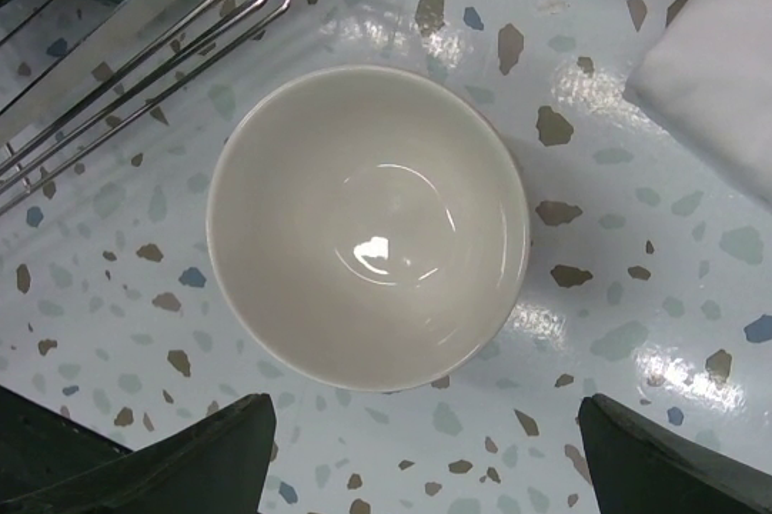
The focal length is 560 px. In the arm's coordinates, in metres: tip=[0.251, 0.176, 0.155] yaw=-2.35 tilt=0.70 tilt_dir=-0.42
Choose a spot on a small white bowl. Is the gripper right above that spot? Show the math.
Small white bowl: at (368, 216)
Spot straight below the gripper: (473, 348)
Gap right in the image ~ -0.060 m
Gap up in the image ~ 0.046 m
Image right, in the arm's axes = (cos(yaw), sin(yaw)) = (cos(-2.35), sin(-2.35)) = (-0.703, -0.711)
Image up, in the arm's axes = (-sin(yaw), cos(yaw)) = (0.711, -0.703)
Move = gap right * image right + gap up * image up = -0.060 * (-0.703, -0.711) + 0.046 * (0.711, -0.703) = (0.075, 0.010) m
Goal = tip + move = (0.251, 0.176) + (0.075, 0.010) = (0.326, 0.186) m
Distance to move = sqrt(0.075**2 + 0.010**2) = 0.076 m
Lined up (within 0.02 m)? 0.076 >= 0.02, so no
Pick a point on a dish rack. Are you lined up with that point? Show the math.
Dish rack: at (204, 27)
Spot straight below the gripper: (473, 348)
Gap right in the image ~ -0.164 m
Gap up in the image ~ 0.142 m
Image right, in the arm's axes = (cos(yaw), sin(yaw)) = (cos(-2.35), sin(-2.35)) = (-0.703, -0.711)
Image up, in the arm's axes = (-sin(yaw), cos(yaw)) = (0.711, -0.703)
Move = gap right * image right + gap up * image up = -0.164 * (-0.703, -0.711) + 0.142 * (0.711, -0.703) = (0.216, 0.017) m
Goal = tip + move = (0.251, 0.176) + (0.216, 0.017) = (0.467, 0.193) m
Distance to move = sqrt(0.216**2 + 0.017**2) = 0.217 m
Lined up (within 0.02 m)? 0.217 >= 0.02, so no
